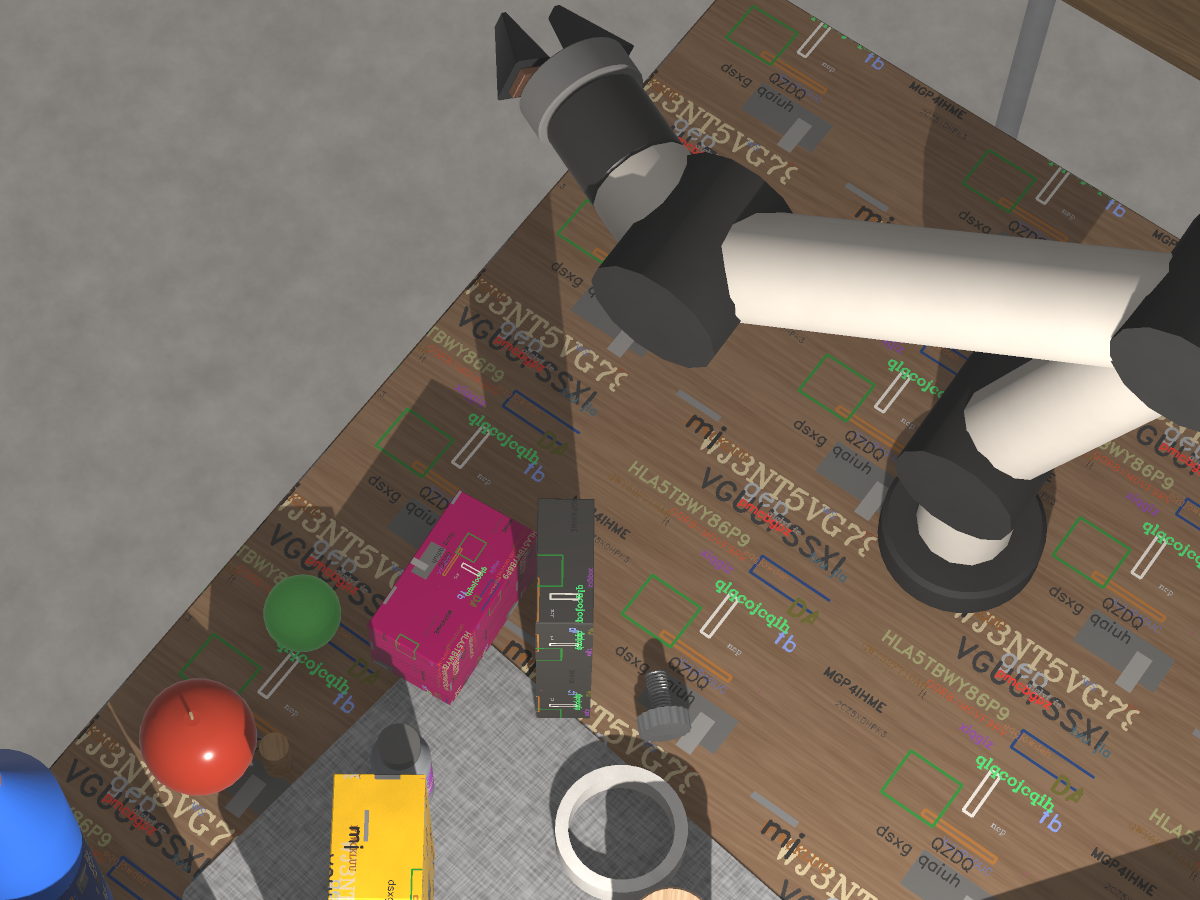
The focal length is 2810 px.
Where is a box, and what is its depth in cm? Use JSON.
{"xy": [453, 597], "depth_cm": 201.9}
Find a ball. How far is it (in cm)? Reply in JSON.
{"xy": [302, 613], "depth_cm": 203.3}
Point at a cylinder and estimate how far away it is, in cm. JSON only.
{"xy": [276, 755], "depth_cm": 200.4}
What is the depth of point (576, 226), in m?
2.240
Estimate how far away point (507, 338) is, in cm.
219.5
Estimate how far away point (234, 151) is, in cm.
335.0
